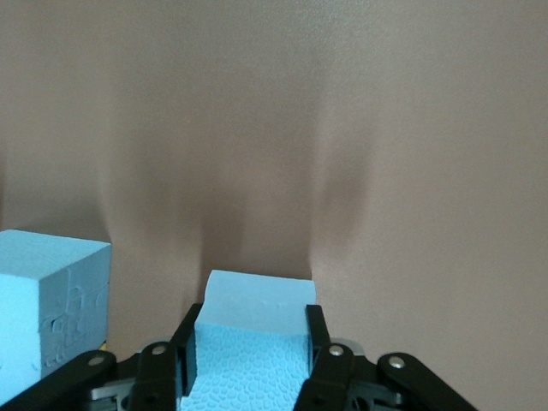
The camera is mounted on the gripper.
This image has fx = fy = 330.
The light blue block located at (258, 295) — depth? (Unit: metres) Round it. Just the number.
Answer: 0.16
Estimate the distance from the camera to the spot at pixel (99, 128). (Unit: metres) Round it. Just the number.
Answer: 0.18
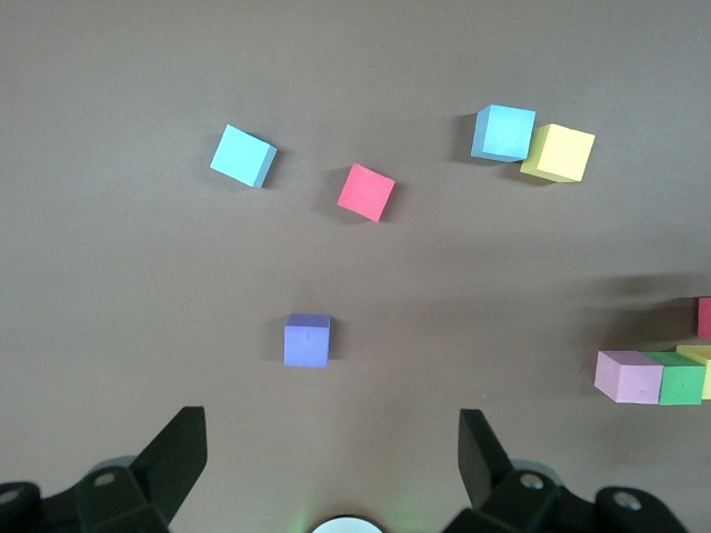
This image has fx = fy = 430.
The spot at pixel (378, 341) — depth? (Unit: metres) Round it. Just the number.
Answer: 0.66
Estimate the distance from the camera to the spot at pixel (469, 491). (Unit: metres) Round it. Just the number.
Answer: 0.14
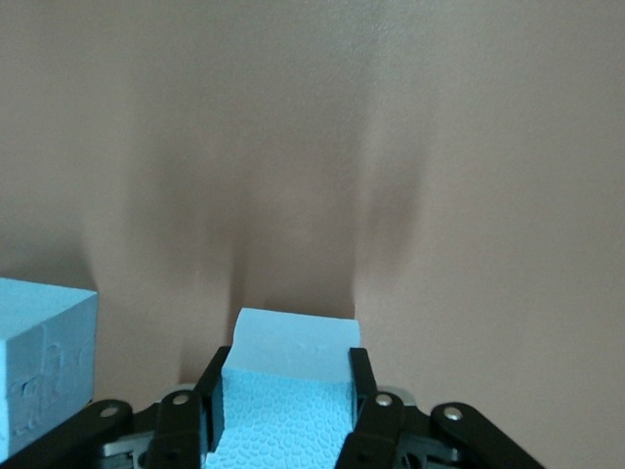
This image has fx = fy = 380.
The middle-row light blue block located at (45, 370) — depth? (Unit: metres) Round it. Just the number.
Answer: 0.16
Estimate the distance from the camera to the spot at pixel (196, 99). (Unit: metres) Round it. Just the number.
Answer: 0.18
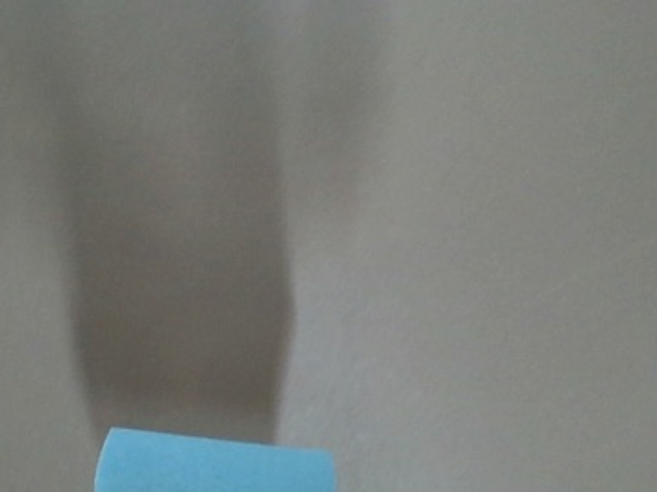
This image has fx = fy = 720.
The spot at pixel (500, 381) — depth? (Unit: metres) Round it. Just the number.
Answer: 0.24
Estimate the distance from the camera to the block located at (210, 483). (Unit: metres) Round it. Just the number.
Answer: 0.16
